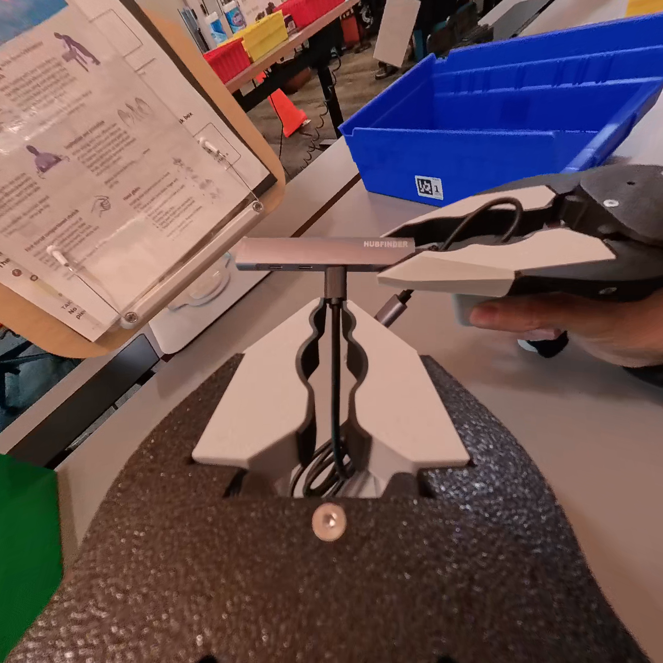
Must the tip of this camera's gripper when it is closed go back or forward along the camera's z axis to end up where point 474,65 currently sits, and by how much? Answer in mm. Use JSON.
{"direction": "forward", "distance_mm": 249}

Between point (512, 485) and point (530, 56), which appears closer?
point (512, 485)

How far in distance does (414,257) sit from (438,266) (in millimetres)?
13

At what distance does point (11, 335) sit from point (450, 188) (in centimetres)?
359.8

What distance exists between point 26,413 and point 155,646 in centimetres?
63.8

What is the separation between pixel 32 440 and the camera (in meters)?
0.406

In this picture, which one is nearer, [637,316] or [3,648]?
[637,316]

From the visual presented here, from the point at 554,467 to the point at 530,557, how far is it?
7.53 inches

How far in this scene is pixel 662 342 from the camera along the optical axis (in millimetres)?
142

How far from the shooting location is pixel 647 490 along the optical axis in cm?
16.9

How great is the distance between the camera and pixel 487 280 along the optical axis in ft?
0.431

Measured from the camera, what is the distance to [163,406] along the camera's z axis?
354mm

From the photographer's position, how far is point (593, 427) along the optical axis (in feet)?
0.640

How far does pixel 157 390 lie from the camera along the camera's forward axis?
37.3 cm

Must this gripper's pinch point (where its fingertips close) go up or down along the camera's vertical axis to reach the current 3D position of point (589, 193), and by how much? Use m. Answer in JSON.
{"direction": "up", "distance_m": 0.056}

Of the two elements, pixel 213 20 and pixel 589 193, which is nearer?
pixel 589 193

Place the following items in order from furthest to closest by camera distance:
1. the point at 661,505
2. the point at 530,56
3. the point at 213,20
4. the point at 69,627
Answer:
the point at 213,20 → the point at 530,56 → the point at 661,505 → the point at 69,627

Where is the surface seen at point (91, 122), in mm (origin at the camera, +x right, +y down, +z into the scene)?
(-240, -209, 278)

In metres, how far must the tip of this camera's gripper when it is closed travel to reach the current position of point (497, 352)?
0.178

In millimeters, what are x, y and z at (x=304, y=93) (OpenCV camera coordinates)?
(-355, -3155, 3692)

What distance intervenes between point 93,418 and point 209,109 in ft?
1.406

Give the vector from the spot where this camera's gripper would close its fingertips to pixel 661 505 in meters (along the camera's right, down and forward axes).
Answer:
(0.195, 0.117, 0.012)

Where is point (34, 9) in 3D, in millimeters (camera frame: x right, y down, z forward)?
(-271, -294, 254)

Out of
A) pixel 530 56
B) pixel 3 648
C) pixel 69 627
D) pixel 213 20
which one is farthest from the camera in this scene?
pixel 213 20

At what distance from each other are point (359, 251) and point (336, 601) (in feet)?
0.484

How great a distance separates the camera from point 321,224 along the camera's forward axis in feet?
1.519

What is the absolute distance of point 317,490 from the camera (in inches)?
8.80
